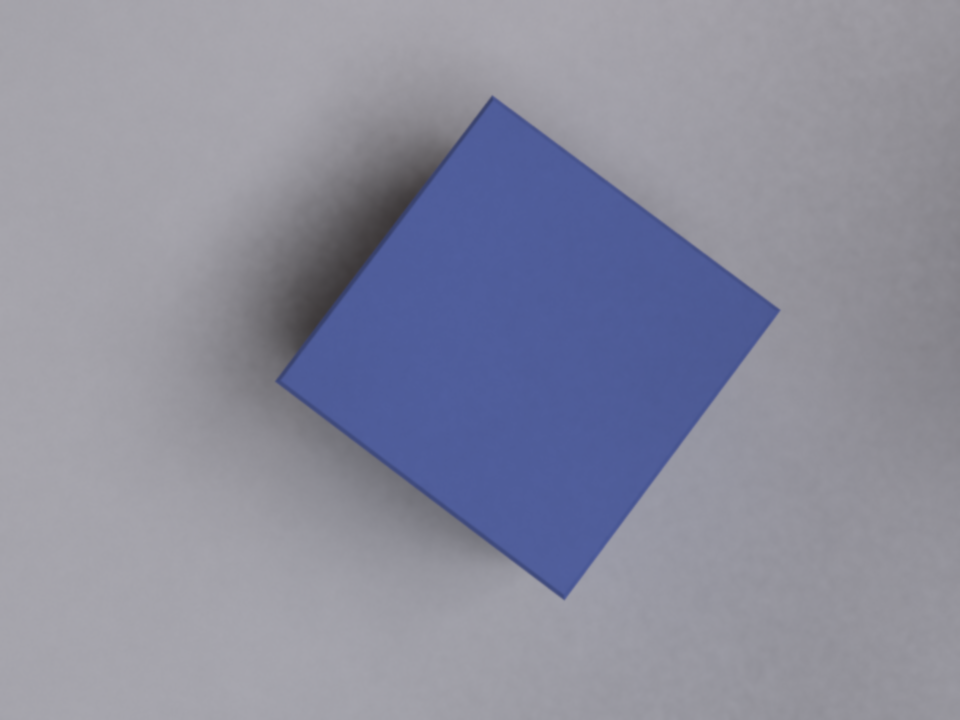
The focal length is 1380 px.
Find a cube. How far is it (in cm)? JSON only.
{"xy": [528, 347], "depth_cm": 21.6}
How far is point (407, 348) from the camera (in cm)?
21.6
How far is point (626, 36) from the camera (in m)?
0.28
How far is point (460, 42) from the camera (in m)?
0.28
